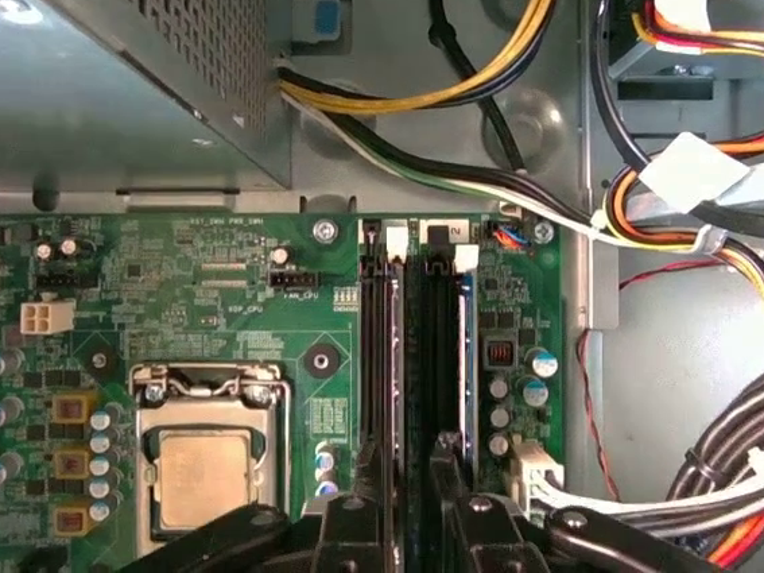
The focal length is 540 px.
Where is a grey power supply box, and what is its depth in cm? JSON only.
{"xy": [94, 47], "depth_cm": 6.2}
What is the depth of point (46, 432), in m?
0.180
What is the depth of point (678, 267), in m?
0.191
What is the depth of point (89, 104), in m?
0.085
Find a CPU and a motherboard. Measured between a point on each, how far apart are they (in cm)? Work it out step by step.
CPU: pixel (208, 472), depth ≈ 17.4 cm
Motherboard: pixel (189, 291), depth ≈ 18.1 cm
Gap in the image plane ≈ 5.9 cm
Depth gap = 18.1 - 17.4 = 0.7 cm
Total distance = sqrt(gap in the image plane^2 + depth gap^2) = sqrt(5.9^2 + 0.7^2) = 5.9 cm
